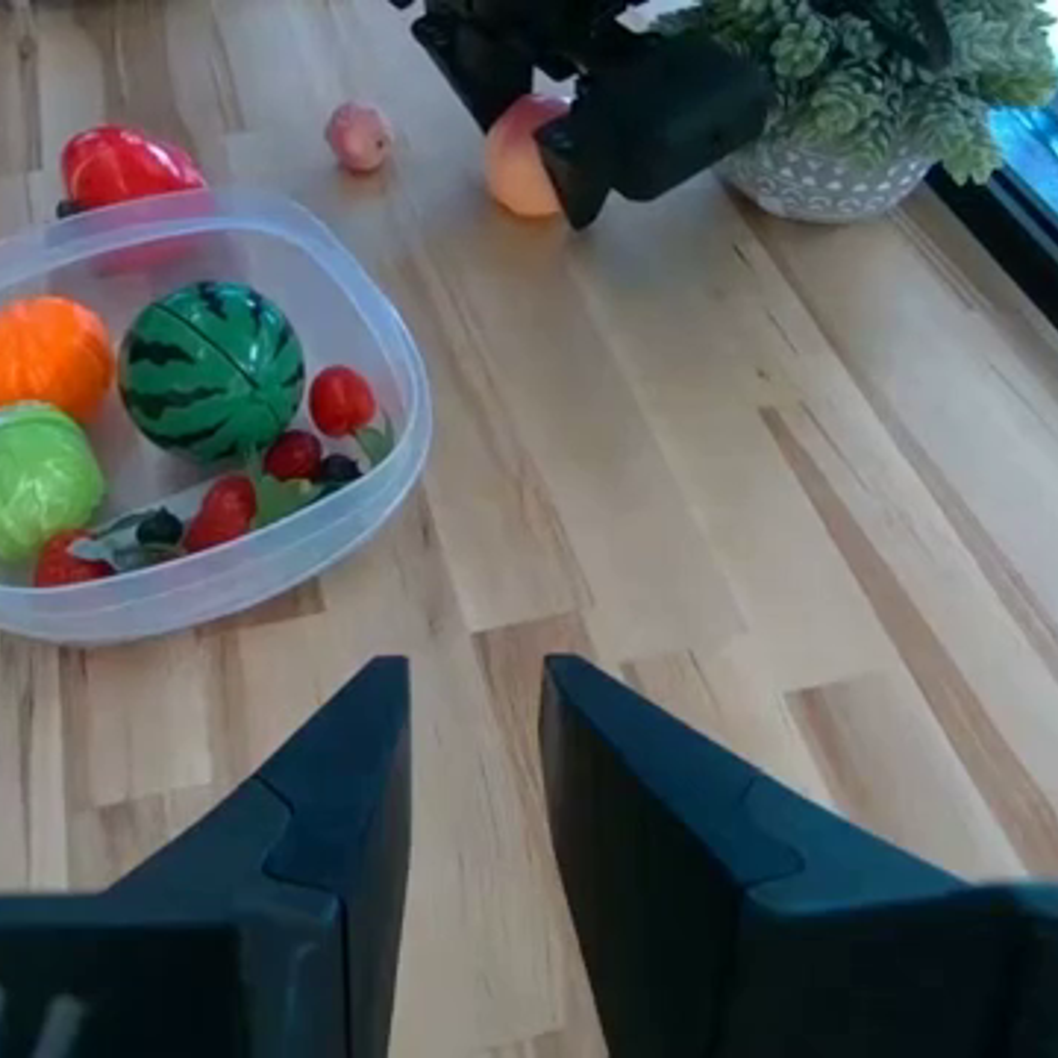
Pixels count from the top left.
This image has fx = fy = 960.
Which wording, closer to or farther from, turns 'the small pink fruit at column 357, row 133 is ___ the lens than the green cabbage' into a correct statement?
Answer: farther from
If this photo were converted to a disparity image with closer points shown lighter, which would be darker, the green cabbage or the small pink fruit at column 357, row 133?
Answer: the small pink fruit
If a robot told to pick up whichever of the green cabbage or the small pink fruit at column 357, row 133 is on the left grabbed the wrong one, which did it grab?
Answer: the small pink fruit
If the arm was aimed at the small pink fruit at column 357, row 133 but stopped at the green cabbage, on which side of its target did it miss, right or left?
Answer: left
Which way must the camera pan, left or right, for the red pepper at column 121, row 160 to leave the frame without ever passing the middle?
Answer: right
